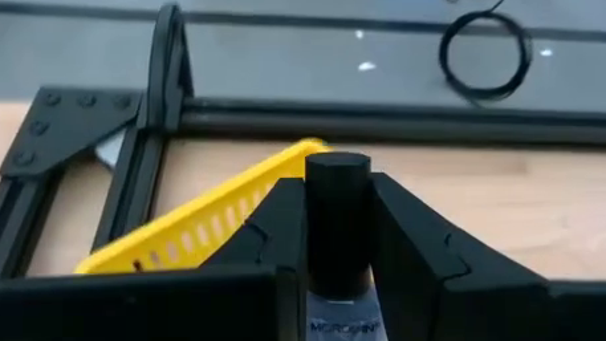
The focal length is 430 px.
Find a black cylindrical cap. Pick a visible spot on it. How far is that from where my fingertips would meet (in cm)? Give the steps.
Where the fingertips would meet: at (339, 188), depth ≈ 11.0 cm
Black cylindrical cap: at (338, 182), depth ≈ 9.3 cm
Ahead = object depth − fingertip depth = 9.3 − 11.0 = -1.7 cm
Right of the fingertips ≈ -0.2 cm
Down from the fingertips ≈ -0.4 cm
Straight-line distance = √(ahead² + right² + down²) = √((-1.7)² + (-0.2)² + (-0.4)²) = 1.8 cm
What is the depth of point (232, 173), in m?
0.249
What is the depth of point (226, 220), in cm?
18.8
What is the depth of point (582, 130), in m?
0.267
